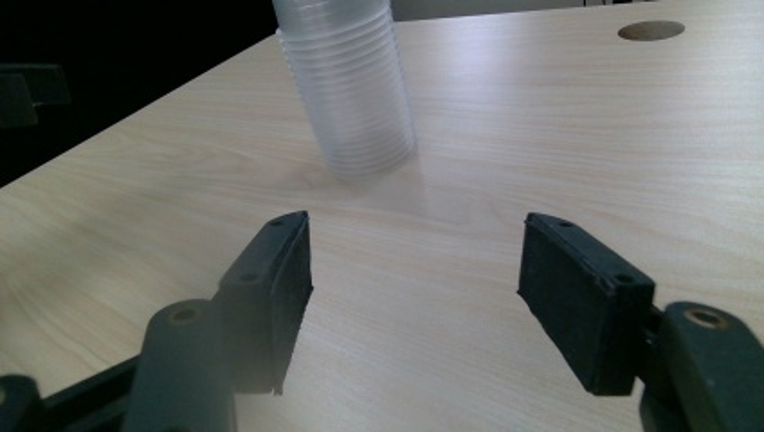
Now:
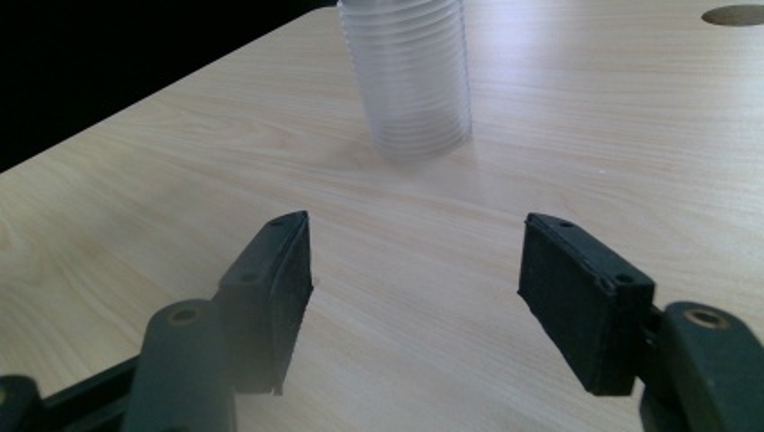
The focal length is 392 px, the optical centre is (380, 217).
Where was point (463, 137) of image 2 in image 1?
[410, 154]
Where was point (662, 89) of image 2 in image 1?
[585, 100]
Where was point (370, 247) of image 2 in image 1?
[321, 262]
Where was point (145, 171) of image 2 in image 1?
[105, 202]
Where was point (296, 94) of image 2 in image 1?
[254, 119]
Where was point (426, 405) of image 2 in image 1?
[369, 403]
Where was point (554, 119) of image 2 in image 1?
[490, 132]
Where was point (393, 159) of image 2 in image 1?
[345, 177]
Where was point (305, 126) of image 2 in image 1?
[262, 150]
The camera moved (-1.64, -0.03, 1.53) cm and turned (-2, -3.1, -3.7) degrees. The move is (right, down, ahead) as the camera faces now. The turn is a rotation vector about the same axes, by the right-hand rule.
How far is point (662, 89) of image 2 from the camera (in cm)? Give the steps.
Same point in image 1: (585, 100)
Lens distortion: small
Corrected for the turn = (585, 100) rotated by (2, 3.1, 3.7) degrees = (623, 96)
Parallax in x = 623 - 662 = -39 px
Pixels from centre = 623 - 380 = 243 px
Depth = (focal length * move right - pixels from centre * move ahead) / parallax = (392 * (-1.64) - 243 * 1.53) / (-39) = (-642.88 - 371.79) / (-39) = -1014.67 / (-39) = 26.0 cm
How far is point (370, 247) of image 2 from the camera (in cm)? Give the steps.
Same point in image 1: (321, 262)
Lens distortion: small
Corrected for the turn = (321, 262) rotated by (2, 3.1, 3.7) degrees = (340, 245)
Parallax in x = 340 - 370 = -30 px
Pixels from centre = 340 - 380 = -40 px
Depth = (focal length * move right - pixels from centre * move ahead) / parallax = (392 * (-1.64) - (-40) * 1.53) / (-30) = (-642.88 - (-61.2)) / (-30) = -581.68 / (-30) = 19.4 cm
